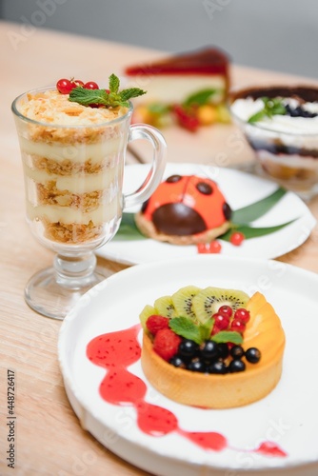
nearest to cam (the tart crust at x=225, y=384|the cheesecake slice at x=183, y=88)	tart crust
distance from camera to the glass mug at x=76, y=196 (inches)	26.5
the ladybug-shaped dessert at x=185, y=211-the fruit tart at x=212, y=347 closer to camera	fruit tart
the layered dessert in glass at x=70, y=168 depth (from camera) (inches)	26.1
point x=310, y=165 camera depth (inches)	34.5
point x=223, y=384 camera range (inches)	23.7
spatial distance the glass mug at x=76, y=196 to the fruit tart at x=212, y=347 (inches)	5.8
